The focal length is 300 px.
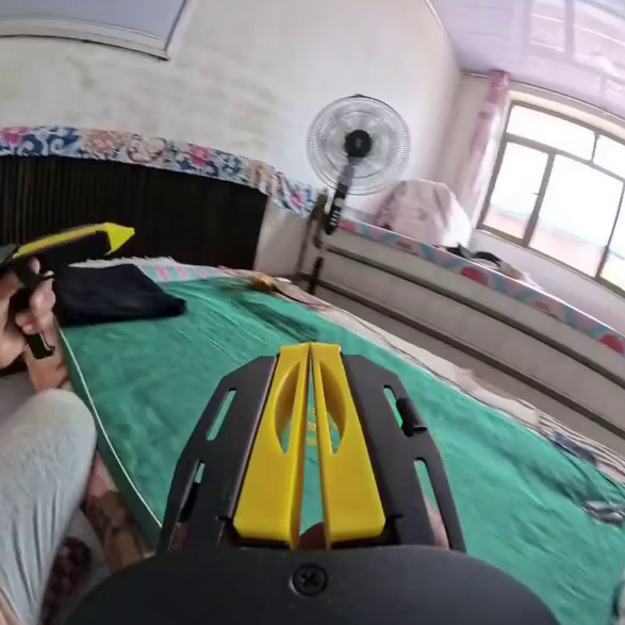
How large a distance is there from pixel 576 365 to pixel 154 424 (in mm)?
1915

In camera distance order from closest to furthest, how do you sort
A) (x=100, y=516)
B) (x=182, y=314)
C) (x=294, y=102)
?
(x=100, y=516)
(x=182, y=314)
(x=294, y=102)

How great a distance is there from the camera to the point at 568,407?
1.270 m

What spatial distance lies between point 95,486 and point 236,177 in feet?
4.826

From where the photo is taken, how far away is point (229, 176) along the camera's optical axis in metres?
1.417

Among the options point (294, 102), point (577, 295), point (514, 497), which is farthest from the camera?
point (577, 295)

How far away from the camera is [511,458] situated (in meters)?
0.587

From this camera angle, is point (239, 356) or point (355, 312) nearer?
point (239, 356)

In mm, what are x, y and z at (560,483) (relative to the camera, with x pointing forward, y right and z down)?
(509, 631, 409)

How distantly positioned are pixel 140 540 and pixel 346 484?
0.421 metres

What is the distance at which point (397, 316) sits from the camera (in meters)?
1.885

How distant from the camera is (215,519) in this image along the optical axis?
55 millimetres

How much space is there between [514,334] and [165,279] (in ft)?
5.896

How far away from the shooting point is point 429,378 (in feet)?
2.880

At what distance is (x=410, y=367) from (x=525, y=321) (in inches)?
40.21

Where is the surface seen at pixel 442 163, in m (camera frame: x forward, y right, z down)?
(3.456, 1.647, -1.974)

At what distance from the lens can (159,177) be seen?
3.813ft

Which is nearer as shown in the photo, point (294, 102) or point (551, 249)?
point (294, 102)

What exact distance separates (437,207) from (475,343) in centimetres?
166.9

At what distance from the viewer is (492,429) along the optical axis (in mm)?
679

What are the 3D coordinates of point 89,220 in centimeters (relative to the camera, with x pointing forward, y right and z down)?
(100.9, -89.8, -39.8)

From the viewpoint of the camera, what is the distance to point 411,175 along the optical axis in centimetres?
312.2
